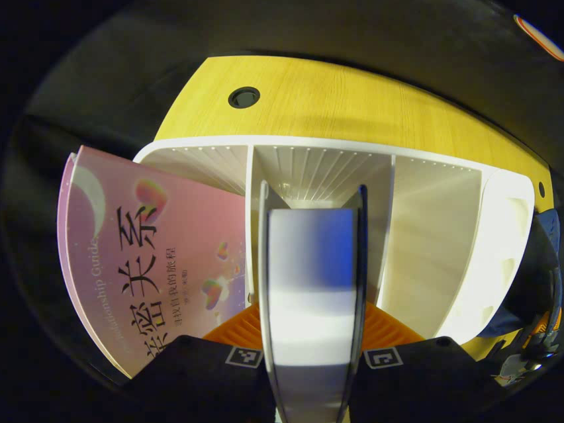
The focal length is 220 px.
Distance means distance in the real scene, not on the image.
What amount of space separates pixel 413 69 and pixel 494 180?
27.8 centimetres

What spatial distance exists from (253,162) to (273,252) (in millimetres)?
67

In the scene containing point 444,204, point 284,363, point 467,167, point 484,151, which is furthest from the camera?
point 484,151

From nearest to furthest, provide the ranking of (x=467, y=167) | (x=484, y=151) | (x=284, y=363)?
(x=284, y=363) → (x=467, y=167) → (x=484, y=151)

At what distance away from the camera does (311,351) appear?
6.2cm

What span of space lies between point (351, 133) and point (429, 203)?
0.181 meters

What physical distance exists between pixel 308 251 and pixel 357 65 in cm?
41.6

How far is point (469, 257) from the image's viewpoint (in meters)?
0.117

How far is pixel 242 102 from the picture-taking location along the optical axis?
0.303 metres

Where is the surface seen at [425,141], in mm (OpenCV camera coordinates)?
(253, -146, 298)

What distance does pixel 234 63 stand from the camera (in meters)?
0.310

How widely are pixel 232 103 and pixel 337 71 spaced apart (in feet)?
0.683

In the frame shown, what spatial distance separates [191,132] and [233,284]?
0.876 ft

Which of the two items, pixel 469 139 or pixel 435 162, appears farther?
pixel 469 139

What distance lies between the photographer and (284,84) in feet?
1.002

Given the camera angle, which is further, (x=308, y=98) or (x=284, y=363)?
(x=308, y=98)

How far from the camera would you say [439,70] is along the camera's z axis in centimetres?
18.9

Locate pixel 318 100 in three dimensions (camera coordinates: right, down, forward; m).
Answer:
(0.054, -0.208, 0.303)

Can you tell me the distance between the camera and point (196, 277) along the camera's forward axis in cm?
13.6

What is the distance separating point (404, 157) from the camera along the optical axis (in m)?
0.110

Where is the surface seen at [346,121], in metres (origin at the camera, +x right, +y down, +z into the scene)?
(0.099, -0.165, 0.300)

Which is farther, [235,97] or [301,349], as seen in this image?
[235,97]

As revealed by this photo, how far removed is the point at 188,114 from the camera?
0.988 feet
